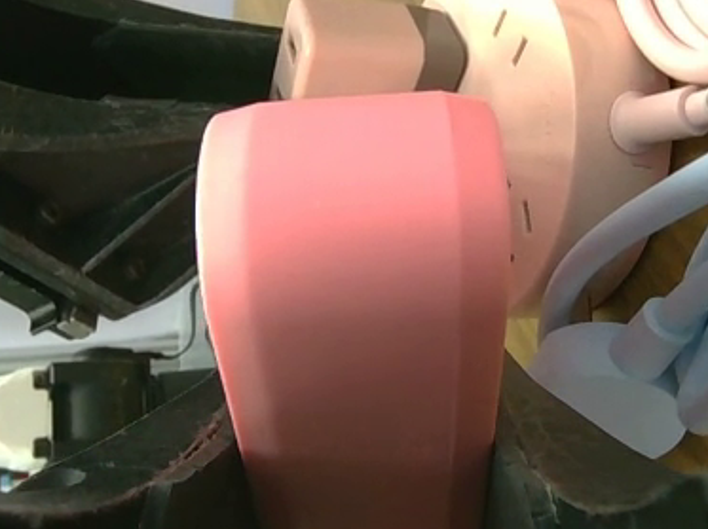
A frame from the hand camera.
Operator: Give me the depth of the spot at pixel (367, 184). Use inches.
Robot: Somewhere near 2.9 in.
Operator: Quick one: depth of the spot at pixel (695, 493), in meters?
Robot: 0.034 m from the camera.
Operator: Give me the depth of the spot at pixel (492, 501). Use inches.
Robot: I'd say 3.2 in.
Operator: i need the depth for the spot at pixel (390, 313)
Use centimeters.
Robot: The spot at pixel (390, 313) sits about 7.6 cm away.
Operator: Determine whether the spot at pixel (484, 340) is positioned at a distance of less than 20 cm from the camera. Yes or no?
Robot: Yes.
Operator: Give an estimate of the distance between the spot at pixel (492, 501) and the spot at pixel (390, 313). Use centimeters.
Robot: Close to 2.4 cm.
